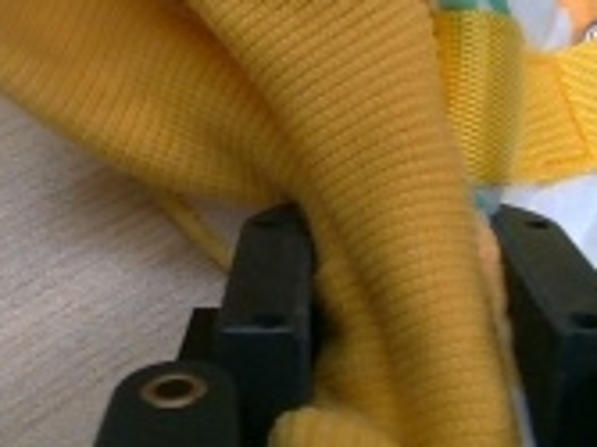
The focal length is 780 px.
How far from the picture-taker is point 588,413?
0.075 metres

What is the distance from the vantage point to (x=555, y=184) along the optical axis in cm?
12.1

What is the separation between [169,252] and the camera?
11.2 cm

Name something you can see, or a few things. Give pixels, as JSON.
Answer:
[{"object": "yellow ribbed band", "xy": [312, 80]}]

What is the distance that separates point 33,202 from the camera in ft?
0.372

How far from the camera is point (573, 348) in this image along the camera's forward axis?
73mm

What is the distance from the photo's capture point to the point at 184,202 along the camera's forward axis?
109mm

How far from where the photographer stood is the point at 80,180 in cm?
11.5

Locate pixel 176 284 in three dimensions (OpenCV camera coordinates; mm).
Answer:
(-17, 9, 111)

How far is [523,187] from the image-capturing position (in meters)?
0.116
